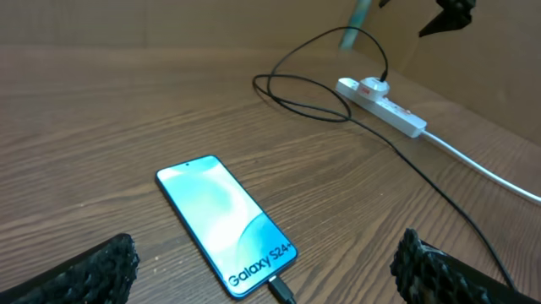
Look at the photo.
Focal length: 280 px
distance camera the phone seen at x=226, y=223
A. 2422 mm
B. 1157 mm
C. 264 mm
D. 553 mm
C. 264 mm
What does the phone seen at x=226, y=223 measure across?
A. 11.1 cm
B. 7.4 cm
B. 7.4 cm
